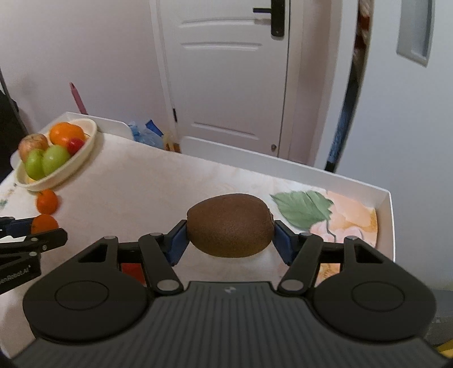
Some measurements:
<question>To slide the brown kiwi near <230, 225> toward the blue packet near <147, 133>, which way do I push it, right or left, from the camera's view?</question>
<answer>left</answer>
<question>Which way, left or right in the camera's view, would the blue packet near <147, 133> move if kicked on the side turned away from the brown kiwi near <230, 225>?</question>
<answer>right</answer>
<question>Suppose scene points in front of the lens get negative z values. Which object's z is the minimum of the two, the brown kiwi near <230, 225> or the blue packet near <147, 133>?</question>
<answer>the blue packet</answer>
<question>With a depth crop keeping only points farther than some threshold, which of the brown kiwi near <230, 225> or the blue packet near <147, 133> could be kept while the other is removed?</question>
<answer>the blue packet</answer>
